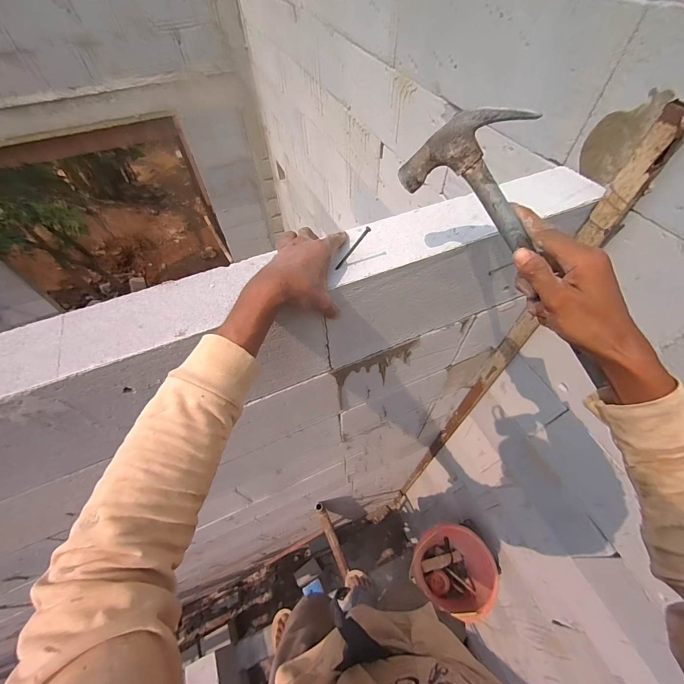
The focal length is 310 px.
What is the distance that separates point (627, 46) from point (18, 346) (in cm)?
86.9

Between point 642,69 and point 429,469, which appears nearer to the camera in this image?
point 642,69

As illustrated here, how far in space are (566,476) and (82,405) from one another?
1036 mm

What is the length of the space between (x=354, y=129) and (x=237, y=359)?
1.329m

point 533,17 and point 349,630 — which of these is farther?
point 533,17

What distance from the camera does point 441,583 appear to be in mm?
1311

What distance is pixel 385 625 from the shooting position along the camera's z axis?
18.58 inches

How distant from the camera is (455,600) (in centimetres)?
127.0

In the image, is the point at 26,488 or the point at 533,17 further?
the point at 533,17

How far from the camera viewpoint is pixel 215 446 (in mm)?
272

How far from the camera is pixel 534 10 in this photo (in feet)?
1.712

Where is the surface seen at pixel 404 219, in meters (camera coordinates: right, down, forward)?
(0.094, -0.185, 0.473)

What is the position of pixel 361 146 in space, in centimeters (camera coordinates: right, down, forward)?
(7.8, -78.3, 125.8)

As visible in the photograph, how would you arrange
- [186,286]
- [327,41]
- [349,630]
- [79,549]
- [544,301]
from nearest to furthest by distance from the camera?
[79,549] < [544,301] < [186,286] < [349,630] < [327,41]

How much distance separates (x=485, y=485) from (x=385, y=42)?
1.528 meters

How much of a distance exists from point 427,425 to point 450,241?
872 millimetres

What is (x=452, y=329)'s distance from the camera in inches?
24.88

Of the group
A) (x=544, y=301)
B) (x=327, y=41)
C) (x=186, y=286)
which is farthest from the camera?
(x=327, y=41)

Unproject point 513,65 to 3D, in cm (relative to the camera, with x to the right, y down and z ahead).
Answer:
(31.9, -51.5, 58.5)

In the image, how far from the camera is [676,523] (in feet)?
0.918

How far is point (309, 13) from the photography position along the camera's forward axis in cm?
131.3

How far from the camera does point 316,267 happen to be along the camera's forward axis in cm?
35.1

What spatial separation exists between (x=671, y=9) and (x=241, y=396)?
0.680 m
